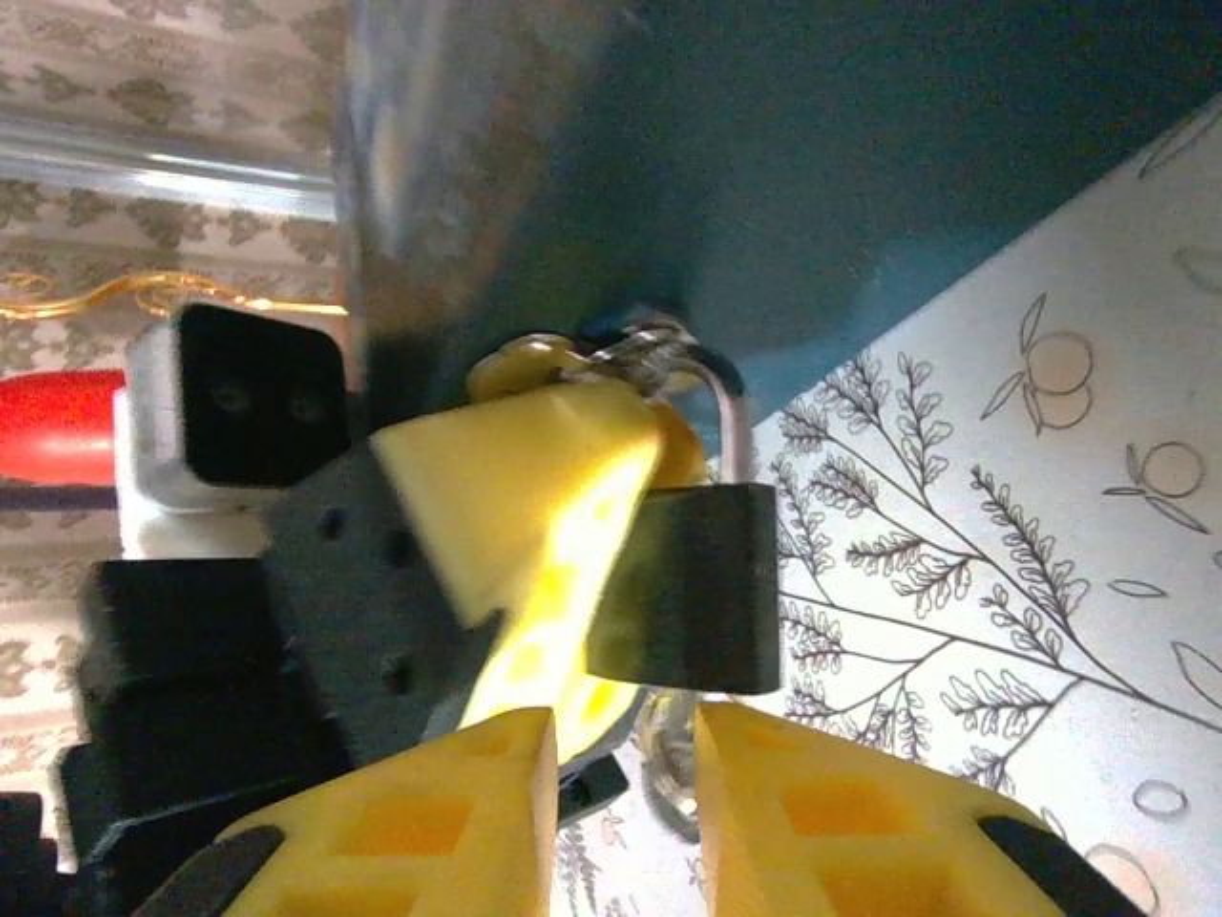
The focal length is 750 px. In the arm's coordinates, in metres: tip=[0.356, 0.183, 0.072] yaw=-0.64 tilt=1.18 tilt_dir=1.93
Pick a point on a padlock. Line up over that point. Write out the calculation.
Padlock: pixel (686, 583)
Where the gripper would land: (955, 687)
Gap right in the picture ≈ -0.005 m
Gap up in the picture ≈ 0.019 m
Picture right, in the arm's axes = (cos(yaw), sin(yaw)) = (cos(-0.64), sin(-0.64)) = (0.802, -0.597)
Picture up, in the arm's axes = (-sin(yaw), cos(yaw)) = (0.597, 0.802)
Move = gap right × picture right + gap up × picture up = -0.005 × (0.802, -0.597) + 0.019 × (0.597, 0.802) = (0.007, 0.018) m
Target = tip + move = (0.356, 0.183) + (0.007, 0.018) = (0.363, 0.201) m
Distance to move = √(0.007² + 0.018²) = 0.019 m
Lined up before moving (within 0.02 m)? 0.019 < 0.02, so yes
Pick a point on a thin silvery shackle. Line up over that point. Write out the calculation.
Thin silvery shackle: pixel (728, 425)
Where the gripper would land: (955, 687)
Gap right in the picture ≈ 0.000 m
Gap up in the picture ≈ 0.041 m
Picture right, in the arm's axes = (cos(yaw), sin(yaw)) = (cos(-0.64), sin(-0.64)) = (0.802, -0.597)
Picture up, in the arm's axes = (-sin(yaw), cos(yaw)) = (0.597, 0.802)
Move = gap right × picture right + gap up × picture up = 0.000 × (0.802, -0.597) + 0.041 × (0.597, 0.802) = (0.024, 0.033) m
Target = tip + move = (0.356, 0.183) + (0.024, 0.033) = (0.380, 0.216) m
Distance to move = √(0.024² + 0.033²) = 0.041 m
Lined up before moving (within 0.02 m)? 0.041 ≥ 0.02, so no
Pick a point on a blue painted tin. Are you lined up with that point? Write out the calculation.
Blue painted tin: pixel (860, 153)
Where the gripper would land: (955, 687)
Gap right in the picture ≈ 0.026 m (measured parallel to the ground, though from here the point appears left of the landing spot)
Gap up in the picture ≈ 0.068 m
Picture right, in the arm's axes = (cos(yaw), sin(yaw)) = (cos(-0.64), sin(-0.64)) = (0.802, -0.597)
Picture up, in the arm's axes = (-sin(yaw), cos(yaw)) = (0.597, 0.802)
Move = gap right × picture right + gap up × picture up = 0.026 × (0.802, -0.597) + 0.068 × (0.597, 0.802) = (0.061, 0.039) m
Target = tip + move = (0.356, 0.183) + (0.061, 0.039) = (0.417, 0.222) m
Distance to move = √(0.061² + 0.039²) = 0.072 m
Lined up (within 0.02 m)? 0.072 ≥ 0.02, so no
